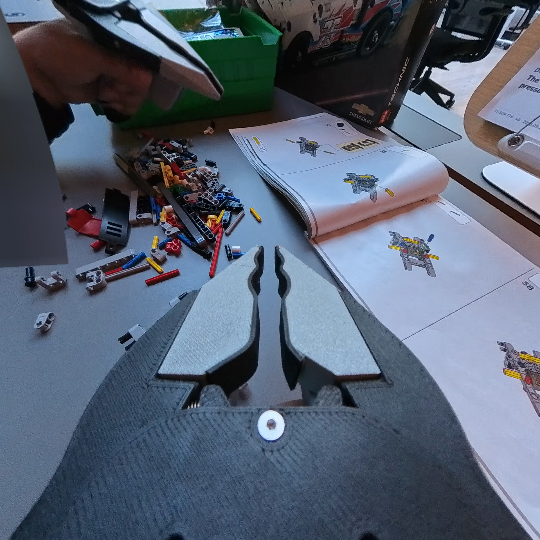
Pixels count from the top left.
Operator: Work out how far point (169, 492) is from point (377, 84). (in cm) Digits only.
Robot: 48.1
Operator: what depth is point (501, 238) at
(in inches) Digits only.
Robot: 10.1
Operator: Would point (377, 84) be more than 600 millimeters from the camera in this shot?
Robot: No.
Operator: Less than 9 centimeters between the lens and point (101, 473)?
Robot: Yes.
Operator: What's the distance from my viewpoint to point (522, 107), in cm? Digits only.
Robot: 23.1
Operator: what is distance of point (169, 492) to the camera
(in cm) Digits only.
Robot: 4.1
